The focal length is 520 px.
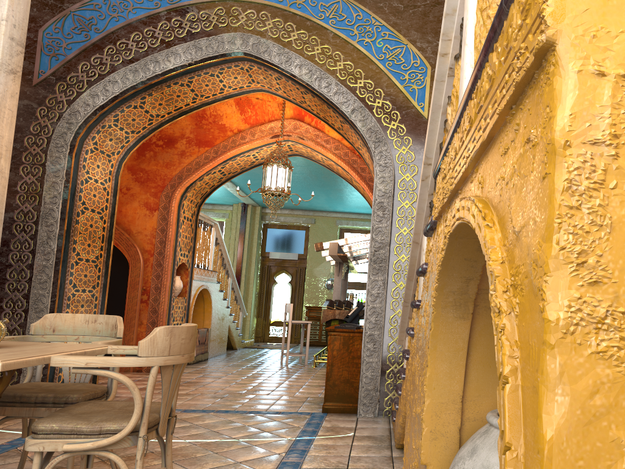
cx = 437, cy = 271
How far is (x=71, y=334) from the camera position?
396cm

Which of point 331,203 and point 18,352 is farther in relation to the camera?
point 331,203

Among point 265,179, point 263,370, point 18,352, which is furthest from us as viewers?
point 263,370

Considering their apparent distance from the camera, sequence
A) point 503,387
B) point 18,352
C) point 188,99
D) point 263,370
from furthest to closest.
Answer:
point 263,370, point 188,99, point 18,352, point 503,387

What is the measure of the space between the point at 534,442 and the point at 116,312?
11071 millimetres

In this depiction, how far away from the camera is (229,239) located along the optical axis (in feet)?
54.6

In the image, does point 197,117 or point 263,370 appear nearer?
point 197,117

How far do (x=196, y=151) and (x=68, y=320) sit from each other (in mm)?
6301

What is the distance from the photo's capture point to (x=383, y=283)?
6.41m

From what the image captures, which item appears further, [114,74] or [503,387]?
[114,74]

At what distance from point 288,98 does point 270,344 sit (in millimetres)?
10514

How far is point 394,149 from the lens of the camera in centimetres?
663

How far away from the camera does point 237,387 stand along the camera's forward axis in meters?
8.01

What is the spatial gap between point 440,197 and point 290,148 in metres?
8.99

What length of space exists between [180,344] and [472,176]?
86.1 inches

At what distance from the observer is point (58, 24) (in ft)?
20.6

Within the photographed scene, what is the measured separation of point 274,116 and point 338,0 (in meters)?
3.36

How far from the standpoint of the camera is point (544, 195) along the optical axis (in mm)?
806

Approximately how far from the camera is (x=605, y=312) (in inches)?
29.7

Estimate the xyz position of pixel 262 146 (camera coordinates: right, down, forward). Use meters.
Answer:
(-3.33, -2.35, 9.72)

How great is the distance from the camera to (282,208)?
56.3ft

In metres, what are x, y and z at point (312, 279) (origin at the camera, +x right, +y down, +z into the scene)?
(-4.15, 0.27, 17.18)

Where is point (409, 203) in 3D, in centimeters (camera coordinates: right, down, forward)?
(-38, -87, 660)
